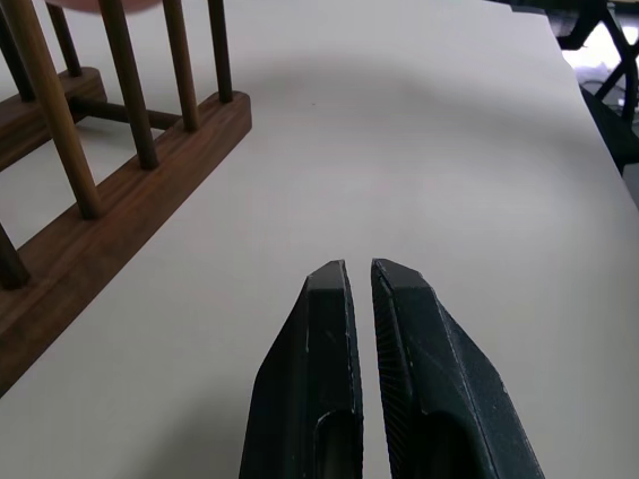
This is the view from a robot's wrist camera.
Prompt: How far does the spot at pixel (x=368, y=237) lie from the point of view of this shot?
Response: Approximately 0.194 m

Prompt: What is the direct line distance between the spot at pixel (x=485, y=122) and the spot at pixel (x=290, y=184)?
Response: Approximately 0.146 m

Prompt: The spot at pixel (x=93, y=242) closer than the spot at pixel (x=36, y=153)? (Y/N)
Response: Y

Prompt: Could you check if the spot at pixel (x=485, y=122) is closer to the camera than 0.58 m? (Y/N)
Response: Y

Prompt: Is the spot at pixel (x=403, y=322) more than 0.03 m from where the picture was taken? (Y/N)
Response: Y

Prompt: Is the spot at pixel (x=78, y=175) nearer the camera than the spot at pixel (x=290, y=184), or is it the reverse?
Response: The spot at pixel (x=78, y=175)

